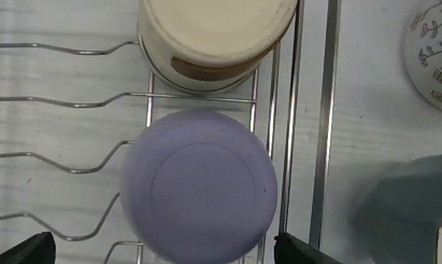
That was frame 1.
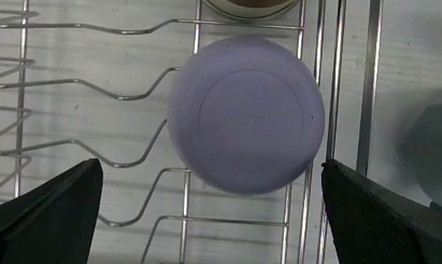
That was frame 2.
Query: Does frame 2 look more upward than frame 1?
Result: no
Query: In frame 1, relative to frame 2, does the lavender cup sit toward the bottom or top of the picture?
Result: bottom
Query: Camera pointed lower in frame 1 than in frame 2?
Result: no
